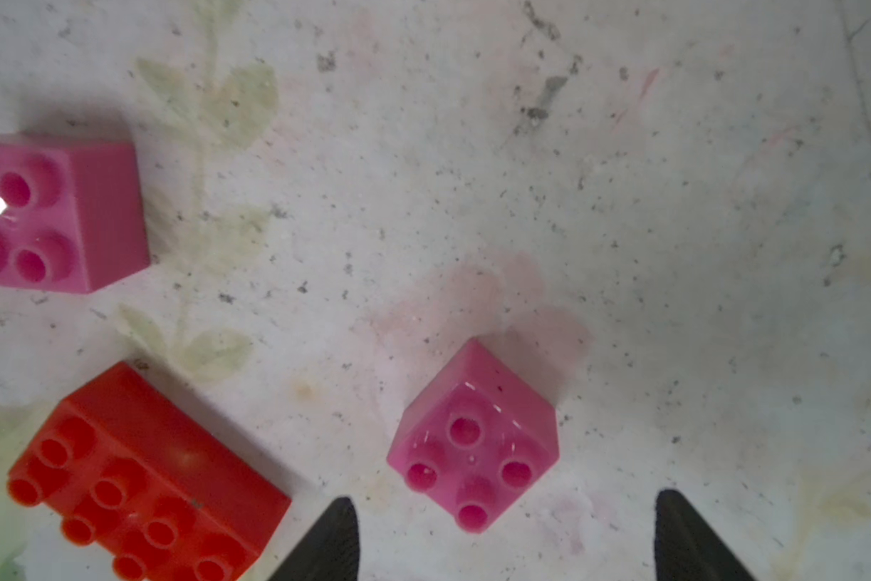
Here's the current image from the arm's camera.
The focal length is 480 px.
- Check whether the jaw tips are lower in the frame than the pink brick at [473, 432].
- Yes.
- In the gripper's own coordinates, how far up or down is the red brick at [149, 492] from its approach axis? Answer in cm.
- 2.2 cm down.
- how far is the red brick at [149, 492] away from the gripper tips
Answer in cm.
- 10.0 cm.
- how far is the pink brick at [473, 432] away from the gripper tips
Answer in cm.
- 2.4 cm.
